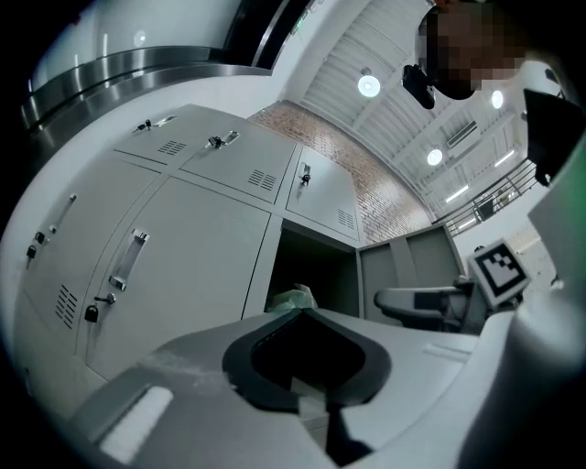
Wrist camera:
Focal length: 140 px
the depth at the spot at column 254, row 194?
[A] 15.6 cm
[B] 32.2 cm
[B]
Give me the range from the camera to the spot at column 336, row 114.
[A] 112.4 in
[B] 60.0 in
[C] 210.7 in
[A]
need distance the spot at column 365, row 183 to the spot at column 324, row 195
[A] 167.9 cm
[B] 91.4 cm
[A]
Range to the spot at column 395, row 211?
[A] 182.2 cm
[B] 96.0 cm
[A]
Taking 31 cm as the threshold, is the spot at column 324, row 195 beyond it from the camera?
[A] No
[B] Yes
[B]
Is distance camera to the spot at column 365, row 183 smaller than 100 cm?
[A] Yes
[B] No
[B]
